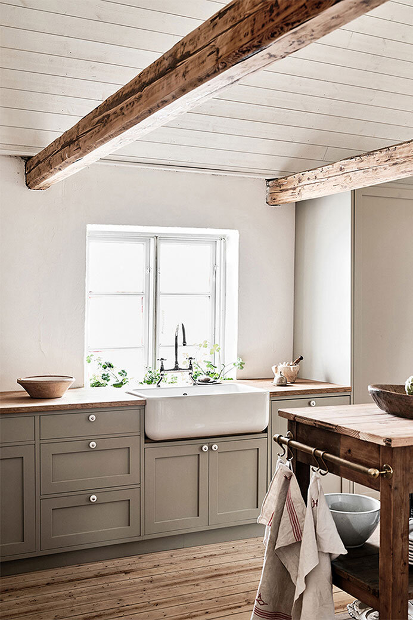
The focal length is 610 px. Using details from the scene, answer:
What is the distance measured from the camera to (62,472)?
3.41 m

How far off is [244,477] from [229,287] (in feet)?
4.94

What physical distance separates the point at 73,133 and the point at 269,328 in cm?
233

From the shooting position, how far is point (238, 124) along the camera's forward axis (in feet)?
12.8

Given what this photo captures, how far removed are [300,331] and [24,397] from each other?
2.15 meters

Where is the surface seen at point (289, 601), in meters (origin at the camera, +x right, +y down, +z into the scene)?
(0.32, 1.12, 2.34)

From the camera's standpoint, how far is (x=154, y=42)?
10.0 ft

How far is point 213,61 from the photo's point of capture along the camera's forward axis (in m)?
1.81

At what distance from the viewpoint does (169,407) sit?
11.7 ft

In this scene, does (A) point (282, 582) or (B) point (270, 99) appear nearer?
(A) point (282, 582)

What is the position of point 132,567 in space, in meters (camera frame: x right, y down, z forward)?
(-0.42, 1.46, 3.45)

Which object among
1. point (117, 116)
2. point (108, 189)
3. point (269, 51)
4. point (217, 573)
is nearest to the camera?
point (269, 51)

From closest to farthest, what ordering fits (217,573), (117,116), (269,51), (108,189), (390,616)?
1. (269,51)
2. (390,616)
3. (117,116)
4. (217,573)
5. (108,189)

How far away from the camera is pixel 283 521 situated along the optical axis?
2.29m

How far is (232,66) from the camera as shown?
177 centimetres

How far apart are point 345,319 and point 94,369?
5.96ft

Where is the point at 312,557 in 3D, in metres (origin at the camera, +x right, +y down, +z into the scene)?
(0.38, 0.88, 2.15)

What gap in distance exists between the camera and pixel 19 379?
376 centimetres

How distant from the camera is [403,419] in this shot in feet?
7.57

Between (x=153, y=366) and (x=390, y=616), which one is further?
(x=153, y=366)

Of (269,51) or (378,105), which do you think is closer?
(269,51)

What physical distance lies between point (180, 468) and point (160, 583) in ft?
2.22

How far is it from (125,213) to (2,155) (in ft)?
2.88
